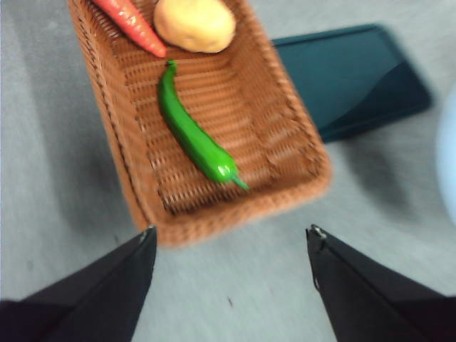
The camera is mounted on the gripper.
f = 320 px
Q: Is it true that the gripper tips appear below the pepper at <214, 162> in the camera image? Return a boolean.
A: true
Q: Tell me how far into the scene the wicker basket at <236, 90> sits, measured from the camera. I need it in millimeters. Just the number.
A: 395
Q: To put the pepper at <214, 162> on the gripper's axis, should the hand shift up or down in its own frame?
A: down
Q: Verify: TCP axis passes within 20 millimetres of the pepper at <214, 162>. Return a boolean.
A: false
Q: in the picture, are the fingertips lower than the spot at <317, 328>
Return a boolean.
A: false
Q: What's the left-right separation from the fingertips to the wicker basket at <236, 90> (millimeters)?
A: right 4
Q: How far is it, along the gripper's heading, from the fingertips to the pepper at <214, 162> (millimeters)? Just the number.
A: 185
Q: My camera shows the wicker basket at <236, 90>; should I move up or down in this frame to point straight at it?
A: up
